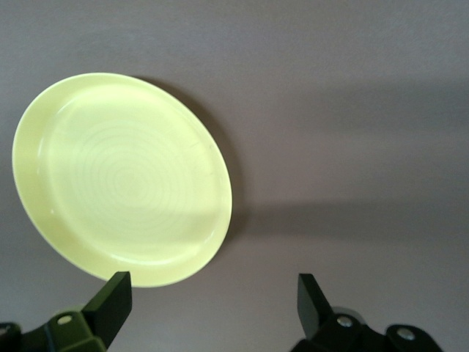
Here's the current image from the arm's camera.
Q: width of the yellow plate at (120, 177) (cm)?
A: Around 18.5 cm, I'd say.
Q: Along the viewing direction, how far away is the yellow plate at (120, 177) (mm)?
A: It's 241 mm away.
